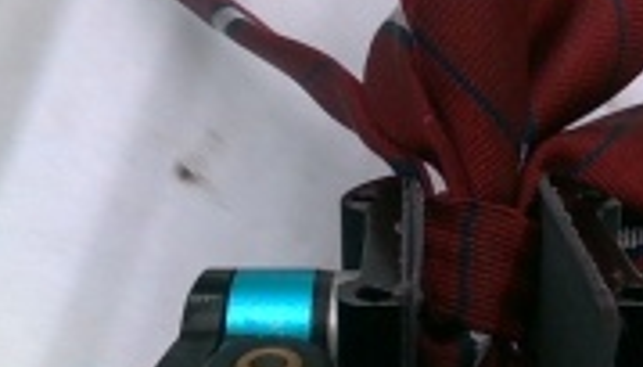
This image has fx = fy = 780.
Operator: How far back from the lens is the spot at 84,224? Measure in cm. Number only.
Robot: 17.1
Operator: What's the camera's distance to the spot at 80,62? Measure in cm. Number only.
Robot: 18.0
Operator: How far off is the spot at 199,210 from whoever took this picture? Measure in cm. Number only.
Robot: 16.7
